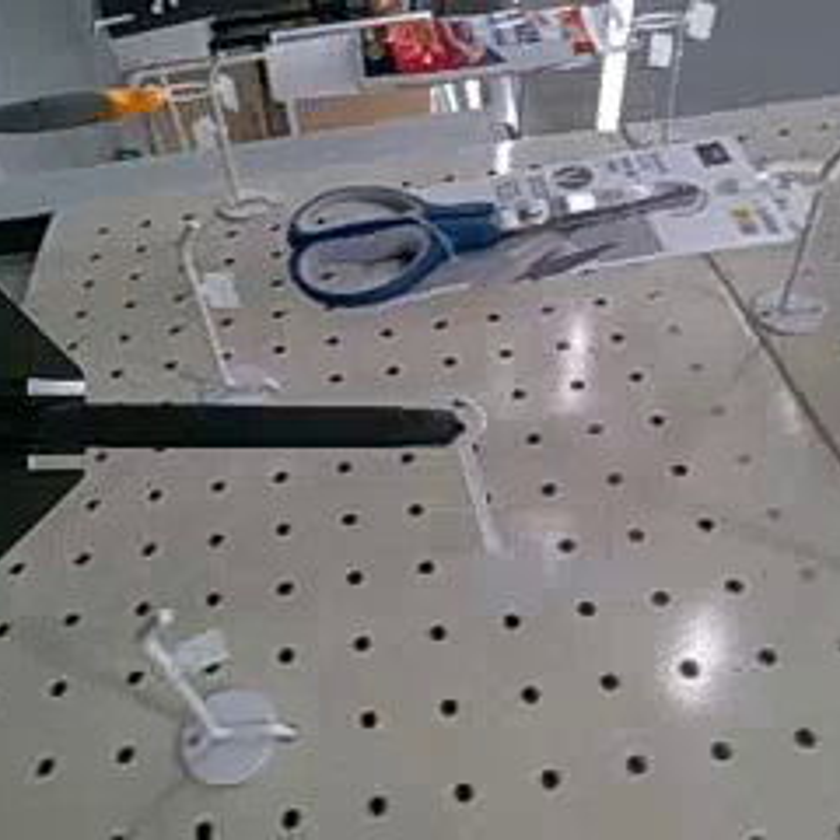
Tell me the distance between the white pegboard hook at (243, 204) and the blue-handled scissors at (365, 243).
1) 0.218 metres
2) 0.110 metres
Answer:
1) 0.218 metres
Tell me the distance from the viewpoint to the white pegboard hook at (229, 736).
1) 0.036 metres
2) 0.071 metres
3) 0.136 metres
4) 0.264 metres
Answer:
4) 0.264 metres
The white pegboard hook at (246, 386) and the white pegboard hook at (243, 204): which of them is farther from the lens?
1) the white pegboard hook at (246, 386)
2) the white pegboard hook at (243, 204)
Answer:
2) the white pegboard hook at (243, 204)
